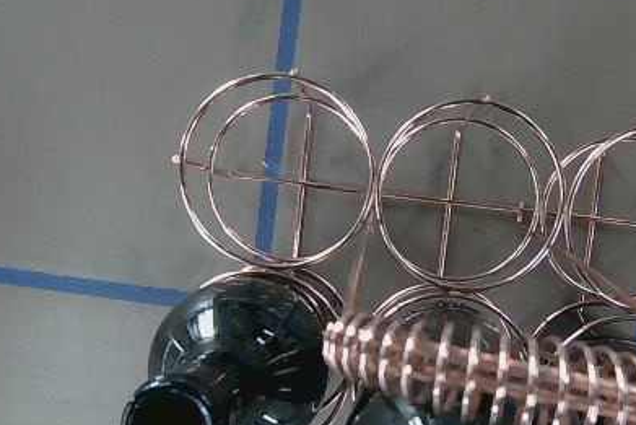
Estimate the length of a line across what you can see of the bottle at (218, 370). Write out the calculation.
Physical span ≈ 6.8 cm
Edge pixels: (148, 365), (326, 379)
Span in the image = √((326 - 148)² + (379 - 365)²) = 179 px
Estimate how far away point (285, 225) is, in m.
0.446
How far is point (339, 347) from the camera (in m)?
0.142
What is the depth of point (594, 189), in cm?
44.8
